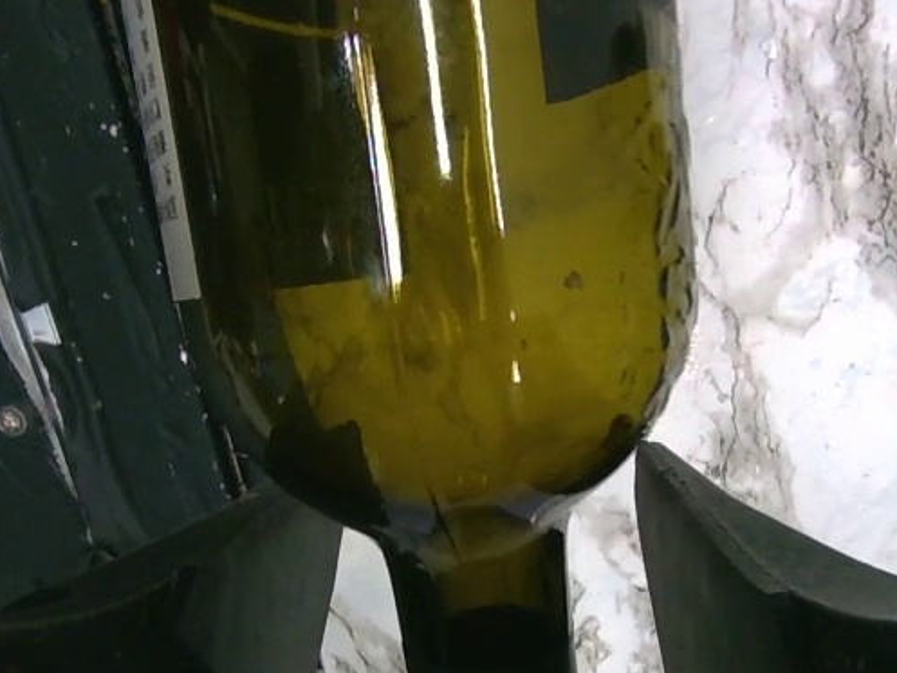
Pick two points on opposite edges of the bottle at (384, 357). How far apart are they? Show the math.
Real span ≈ 6.3 cm
Edge pixels: (198, 373), (688, 332)
Span in the image = √((688 - 198)² + (373 - 332)²) = 492 px
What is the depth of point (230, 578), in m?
0.091
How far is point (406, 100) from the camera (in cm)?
6.8
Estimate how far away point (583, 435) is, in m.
0.084
